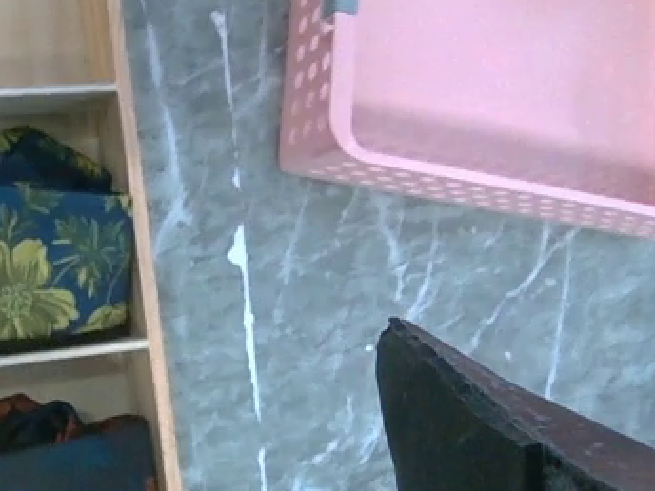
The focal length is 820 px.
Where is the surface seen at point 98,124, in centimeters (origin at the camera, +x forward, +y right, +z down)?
(38.0, -11.0, -5.8)

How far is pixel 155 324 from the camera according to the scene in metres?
0.347

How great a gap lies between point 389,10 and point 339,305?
16.9cm

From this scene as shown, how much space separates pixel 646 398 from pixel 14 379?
391mm

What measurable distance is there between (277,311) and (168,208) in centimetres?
7.9

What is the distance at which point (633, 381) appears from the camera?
54.9 cm

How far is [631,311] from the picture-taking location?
0.553m

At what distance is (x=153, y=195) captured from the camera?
0.402 meters

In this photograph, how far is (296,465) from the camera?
0.430 metres

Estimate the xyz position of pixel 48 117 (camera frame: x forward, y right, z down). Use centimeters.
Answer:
(36.9, -13.1, -6.0)

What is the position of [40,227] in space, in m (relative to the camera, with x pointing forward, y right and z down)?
(0.299, -0.109, -0.007)

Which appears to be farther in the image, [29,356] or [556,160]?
[556,160]

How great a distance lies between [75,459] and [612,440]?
242 millimetres

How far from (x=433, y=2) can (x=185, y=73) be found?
0.526 ft

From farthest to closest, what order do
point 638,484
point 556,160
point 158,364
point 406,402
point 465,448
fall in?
point 556,160, point 158,364, point 406,402, point 465,448, point 638,484

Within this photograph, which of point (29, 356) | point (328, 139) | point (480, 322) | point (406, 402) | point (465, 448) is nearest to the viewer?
point (465, 448)

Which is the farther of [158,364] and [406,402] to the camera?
[158,364]

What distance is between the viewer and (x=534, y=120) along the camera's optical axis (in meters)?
0.521

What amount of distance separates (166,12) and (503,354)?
27.2 centimetres

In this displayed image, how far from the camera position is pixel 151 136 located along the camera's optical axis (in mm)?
404

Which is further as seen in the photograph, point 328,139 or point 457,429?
point 328,139

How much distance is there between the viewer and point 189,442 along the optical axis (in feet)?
1.318

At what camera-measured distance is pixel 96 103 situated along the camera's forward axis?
0.359 metres
